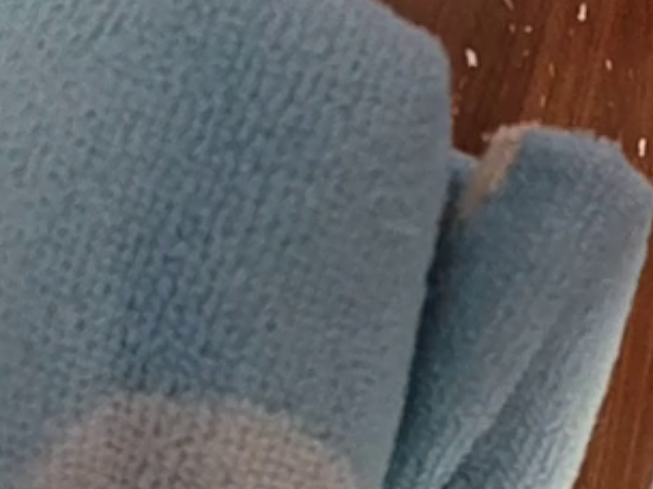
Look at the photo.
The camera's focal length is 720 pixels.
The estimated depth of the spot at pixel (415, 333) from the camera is 3 inches.
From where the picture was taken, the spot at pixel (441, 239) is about 4 inches away.
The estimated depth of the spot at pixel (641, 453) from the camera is 8 inches.
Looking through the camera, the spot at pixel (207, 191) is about 3 inches away.
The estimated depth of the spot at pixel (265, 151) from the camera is 3 inches.
